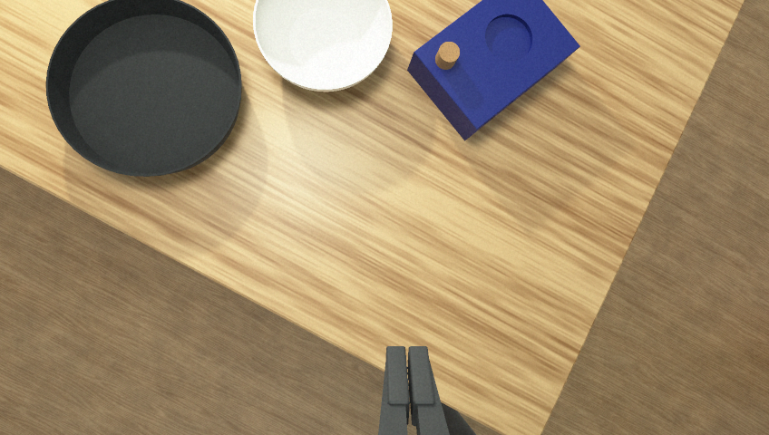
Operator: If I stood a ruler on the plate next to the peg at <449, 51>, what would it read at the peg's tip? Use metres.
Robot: 0.015
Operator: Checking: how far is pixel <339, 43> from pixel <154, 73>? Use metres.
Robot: 0.151
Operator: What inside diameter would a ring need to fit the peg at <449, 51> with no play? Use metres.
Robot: 0.016
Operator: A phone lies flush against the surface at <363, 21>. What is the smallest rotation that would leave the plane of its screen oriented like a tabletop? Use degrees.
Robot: 38
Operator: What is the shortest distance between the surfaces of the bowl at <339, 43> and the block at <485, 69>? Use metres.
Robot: 0.020
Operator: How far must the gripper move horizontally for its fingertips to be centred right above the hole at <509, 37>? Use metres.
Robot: 0.235
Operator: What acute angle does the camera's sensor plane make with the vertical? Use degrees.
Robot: 82
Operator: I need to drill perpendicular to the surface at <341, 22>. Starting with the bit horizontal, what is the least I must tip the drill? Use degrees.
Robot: 90
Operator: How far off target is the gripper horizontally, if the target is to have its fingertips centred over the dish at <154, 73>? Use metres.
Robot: 0.229
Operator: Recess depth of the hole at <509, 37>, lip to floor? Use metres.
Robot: 0.005
